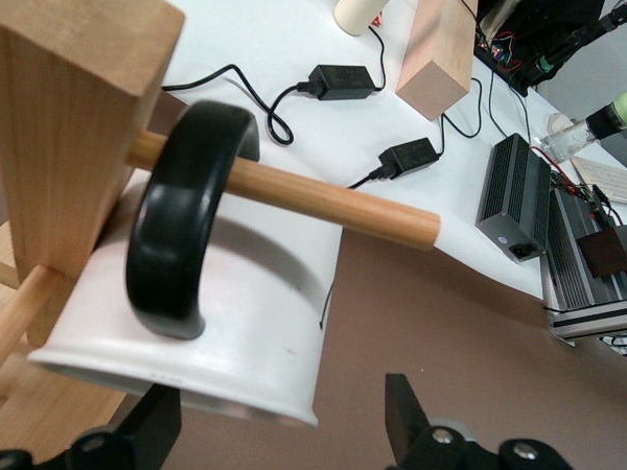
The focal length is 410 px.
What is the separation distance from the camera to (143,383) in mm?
151

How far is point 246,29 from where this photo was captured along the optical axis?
0.594m

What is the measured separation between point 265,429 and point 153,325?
34.3 cm

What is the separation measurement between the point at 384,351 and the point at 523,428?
26.9 cm

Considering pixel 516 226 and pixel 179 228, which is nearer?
pixel 179 228

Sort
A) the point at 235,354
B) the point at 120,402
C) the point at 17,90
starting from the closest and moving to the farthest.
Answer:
the point at 17,90 → the point at 235,354 → the point at 120,402

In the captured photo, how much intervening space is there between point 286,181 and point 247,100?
482 millimetres

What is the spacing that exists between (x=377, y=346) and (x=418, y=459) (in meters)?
0.417

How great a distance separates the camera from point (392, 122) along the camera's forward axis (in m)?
0.702

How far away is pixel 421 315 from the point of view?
56.1 cm

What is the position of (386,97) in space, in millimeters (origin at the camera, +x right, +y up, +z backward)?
(129, 245, -721)

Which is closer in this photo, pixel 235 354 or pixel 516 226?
pixel 235 354

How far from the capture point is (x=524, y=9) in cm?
120.8

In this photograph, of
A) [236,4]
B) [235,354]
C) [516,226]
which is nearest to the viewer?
[235,354]

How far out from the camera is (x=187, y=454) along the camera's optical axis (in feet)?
1.147

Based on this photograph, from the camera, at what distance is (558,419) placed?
0.638 meters

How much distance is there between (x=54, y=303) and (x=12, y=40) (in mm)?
134

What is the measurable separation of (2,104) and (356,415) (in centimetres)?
45.2

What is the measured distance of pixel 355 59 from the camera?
716mm

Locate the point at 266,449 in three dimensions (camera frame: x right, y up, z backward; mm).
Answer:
(-45, -207, -387)

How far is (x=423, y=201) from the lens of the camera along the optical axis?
66.8 cm

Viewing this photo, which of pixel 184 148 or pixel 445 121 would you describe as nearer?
pixel 184 148

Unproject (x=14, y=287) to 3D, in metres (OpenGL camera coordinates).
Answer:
(-0.159, -0.028, -0.211)
